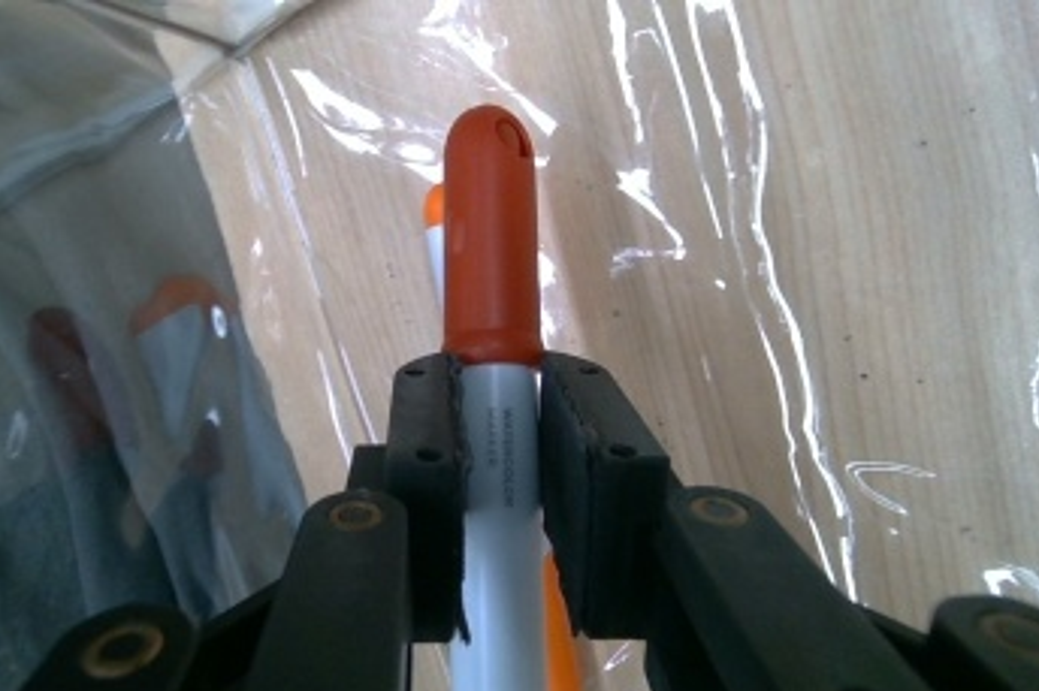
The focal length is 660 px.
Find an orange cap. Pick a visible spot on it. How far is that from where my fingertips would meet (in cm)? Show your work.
Where the fingertips would meet: at (491, 400), depth ≈ 11.2 cm
Orange cap: at (490, 233), depth ≈ 11.9 cm
Ahead = object depth − fingertip depth = 11.9 − 11.2 = 0.7 cm
Right of the fingertips ≈ 0.0 cm
Down from the fingertips ≈ -3.0 cm
Distance = √(ahead² + right² + down²) = √(0.7² + 0.0² + (-3.0)²) = 3.1 cm
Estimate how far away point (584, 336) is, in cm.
15.2
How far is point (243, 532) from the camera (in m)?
0.218
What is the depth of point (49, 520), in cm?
20.8
